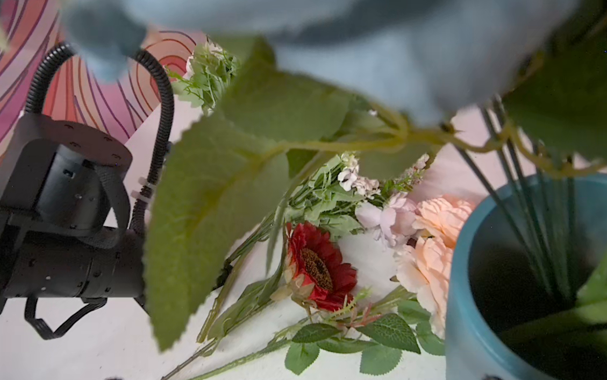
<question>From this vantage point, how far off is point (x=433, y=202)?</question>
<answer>12.4 inches.</answer>
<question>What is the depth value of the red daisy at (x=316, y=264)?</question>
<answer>Looks like 13.8 inches.</answer>
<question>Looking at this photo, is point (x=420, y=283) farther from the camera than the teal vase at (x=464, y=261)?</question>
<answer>yes</answer>
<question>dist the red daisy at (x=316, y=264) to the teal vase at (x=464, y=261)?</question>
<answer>Around 9.1 inches.</answer>
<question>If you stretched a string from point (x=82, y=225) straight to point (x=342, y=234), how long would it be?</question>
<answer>9.5 inches or so.</answer>
